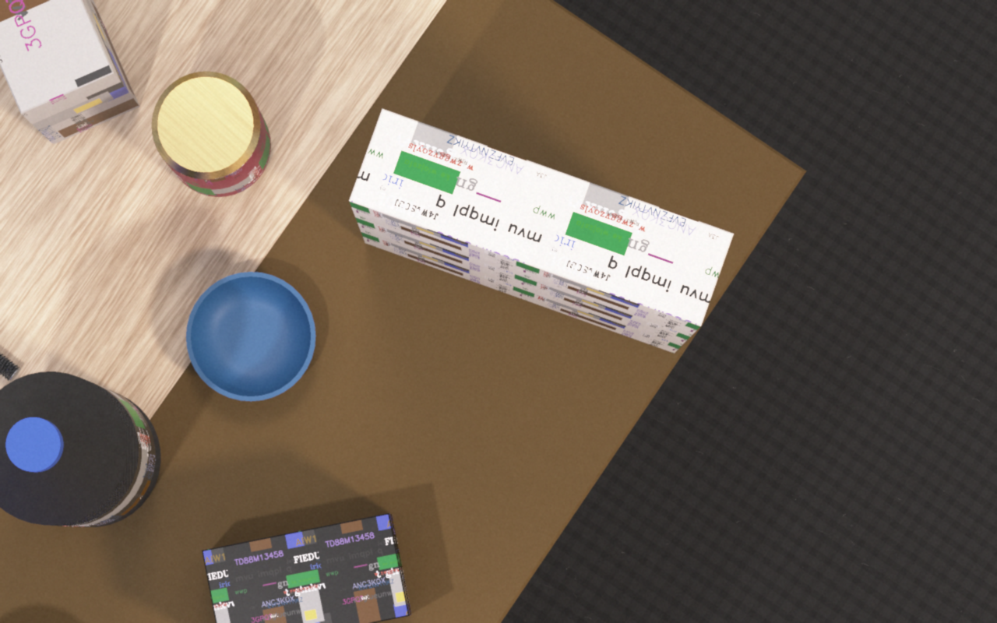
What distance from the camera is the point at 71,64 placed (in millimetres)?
2226

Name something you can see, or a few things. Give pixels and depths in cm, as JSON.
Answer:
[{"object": "bowl", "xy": [251, 336], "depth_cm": 238.5}]

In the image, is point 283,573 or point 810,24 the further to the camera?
point 810,24

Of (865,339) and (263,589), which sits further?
(865,339)

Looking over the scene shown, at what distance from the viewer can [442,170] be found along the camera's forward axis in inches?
82.72

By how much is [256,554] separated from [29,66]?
1.089ft

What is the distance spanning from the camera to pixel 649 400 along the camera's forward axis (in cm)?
238.9

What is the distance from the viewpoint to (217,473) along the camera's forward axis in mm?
2384

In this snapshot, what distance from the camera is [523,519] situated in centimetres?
238.3

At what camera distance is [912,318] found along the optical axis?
119.86 inches

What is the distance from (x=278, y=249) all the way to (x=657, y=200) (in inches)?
9.56

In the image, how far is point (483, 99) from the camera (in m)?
2.40

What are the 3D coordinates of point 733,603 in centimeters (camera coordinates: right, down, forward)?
(18.9, 23.5, 302.9)

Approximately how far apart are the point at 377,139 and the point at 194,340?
31.7 cm

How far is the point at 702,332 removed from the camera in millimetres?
3043

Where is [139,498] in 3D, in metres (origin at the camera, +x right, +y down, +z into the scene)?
(-0.222, 0.116, 2.334)

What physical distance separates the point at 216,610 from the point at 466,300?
0.847 ft
